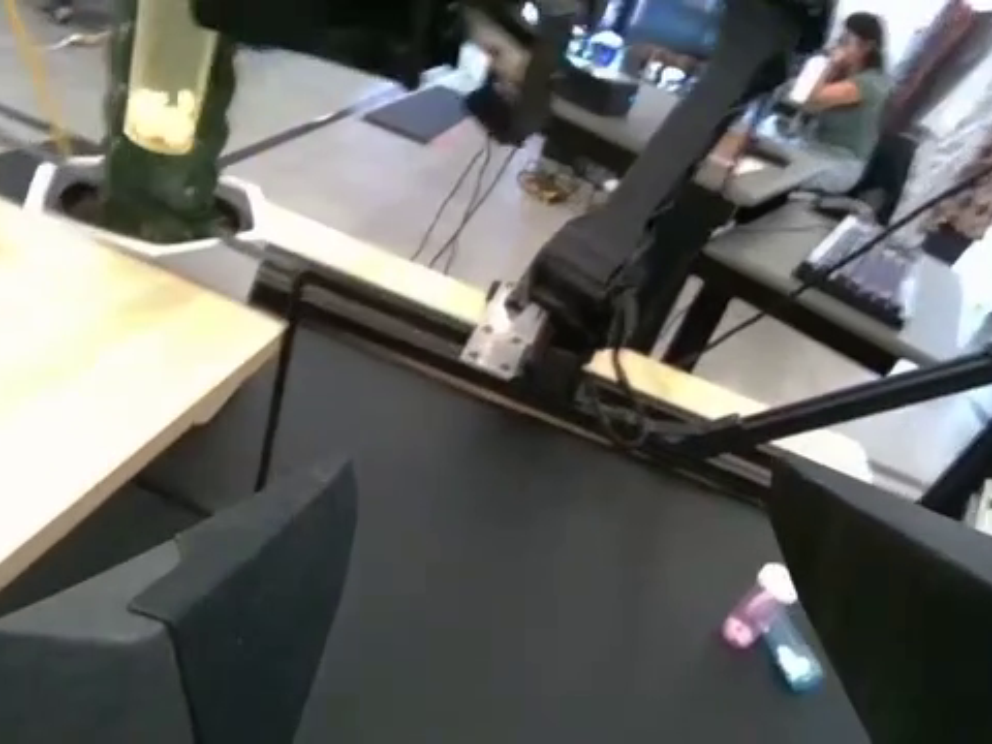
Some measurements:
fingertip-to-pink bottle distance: 15in
